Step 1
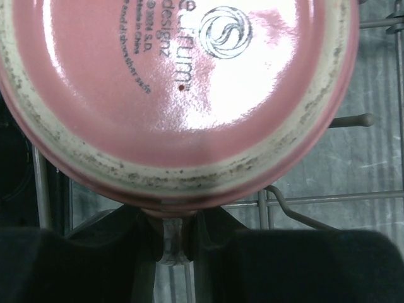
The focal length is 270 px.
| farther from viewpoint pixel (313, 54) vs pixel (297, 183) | Pixel (297, 183). |
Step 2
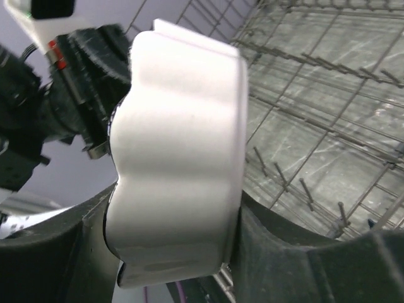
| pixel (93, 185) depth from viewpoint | 0.739 m. |
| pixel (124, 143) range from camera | 0.086 m. |
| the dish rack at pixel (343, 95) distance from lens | 0.437 m. |
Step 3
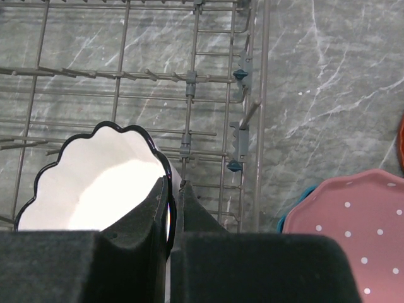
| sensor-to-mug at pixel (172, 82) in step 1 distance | 0.066 m. |
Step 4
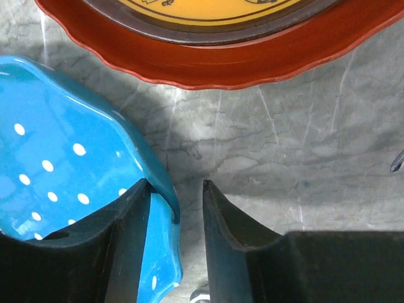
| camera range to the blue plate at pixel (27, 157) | 0.167 m. |
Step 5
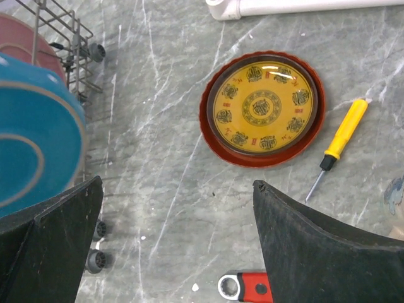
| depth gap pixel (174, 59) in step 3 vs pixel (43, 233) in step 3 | 0.335 m. |
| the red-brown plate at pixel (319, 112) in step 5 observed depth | 0.360 m. |
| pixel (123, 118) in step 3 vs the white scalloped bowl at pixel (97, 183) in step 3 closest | The white scalloped bowl at pixel (97, 183) in step 3. |
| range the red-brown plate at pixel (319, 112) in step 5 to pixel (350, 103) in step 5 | 0.044 m. |
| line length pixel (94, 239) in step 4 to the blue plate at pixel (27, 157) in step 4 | 0.132 m. |
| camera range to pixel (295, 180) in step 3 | 0.340 m. |
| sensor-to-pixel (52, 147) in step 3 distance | 0.352 m. |
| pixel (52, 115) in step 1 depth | 0.065 m. |
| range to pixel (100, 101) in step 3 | 0.360 m. |
